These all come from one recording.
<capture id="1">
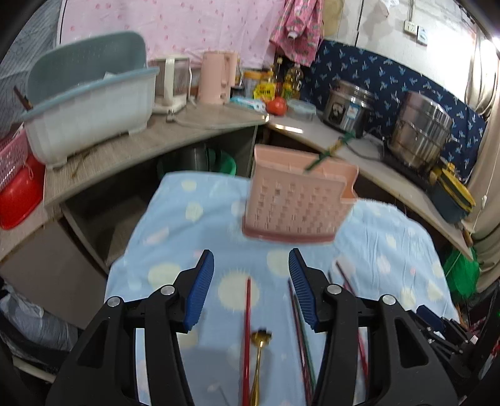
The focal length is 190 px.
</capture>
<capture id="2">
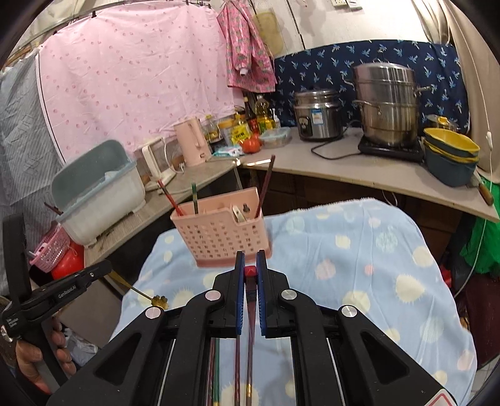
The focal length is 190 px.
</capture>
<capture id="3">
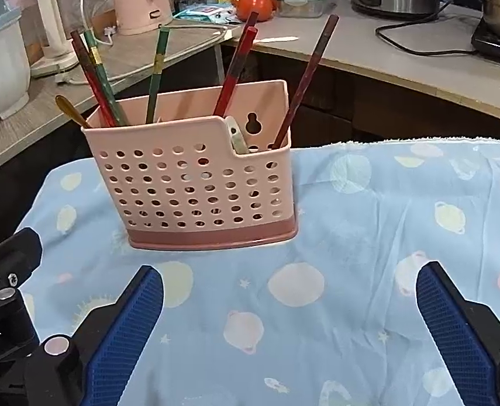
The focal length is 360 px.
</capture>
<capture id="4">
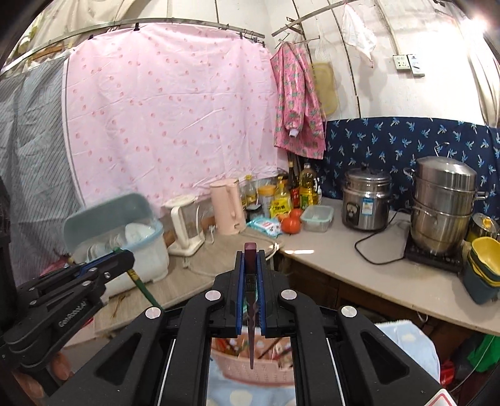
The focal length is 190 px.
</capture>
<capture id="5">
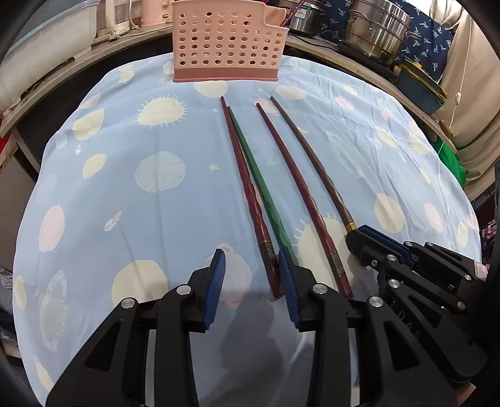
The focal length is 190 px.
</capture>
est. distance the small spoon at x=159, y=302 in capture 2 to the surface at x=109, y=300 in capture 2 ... 447 mm
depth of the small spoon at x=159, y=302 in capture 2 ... 368 mm
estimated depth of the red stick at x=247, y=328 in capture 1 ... 217 mm
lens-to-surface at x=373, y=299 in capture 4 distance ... 562 mm
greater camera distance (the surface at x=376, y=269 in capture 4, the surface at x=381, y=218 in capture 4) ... the surface at x=381, y=218 in capture 4
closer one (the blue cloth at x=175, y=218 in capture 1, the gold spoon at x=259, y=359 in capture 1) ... the gold spoon
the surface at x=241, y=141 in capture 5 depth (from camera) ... 186 mm
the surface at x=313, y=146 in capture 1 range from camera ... 661 mm
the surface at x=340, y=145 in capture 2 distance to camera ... 803 mm
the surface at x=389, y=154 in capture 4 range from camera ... 789 mm
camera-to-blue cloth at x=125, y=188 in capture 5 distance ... 141 mm
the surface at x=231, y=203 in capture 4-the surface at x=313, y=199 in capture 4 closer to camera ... the surface at x=231, y=203 in capture 4
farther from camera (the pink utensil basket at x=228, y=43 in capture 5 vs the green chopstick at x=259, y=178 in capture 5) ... the pink utensil basket
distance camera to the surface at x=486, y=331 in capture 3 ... 70 mm
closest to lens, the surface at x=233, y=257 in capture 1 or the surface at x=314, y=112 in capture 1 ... the surface at x=233, y=257 in capture 1
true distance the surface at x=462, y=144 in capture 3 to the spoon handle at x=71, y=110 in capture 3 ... 475 mm
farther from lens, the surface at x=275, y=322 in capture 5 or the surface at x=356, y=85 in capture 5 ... the surface at x=356, y=85 in capture 5
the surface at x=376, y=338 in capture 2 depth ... 43 mm
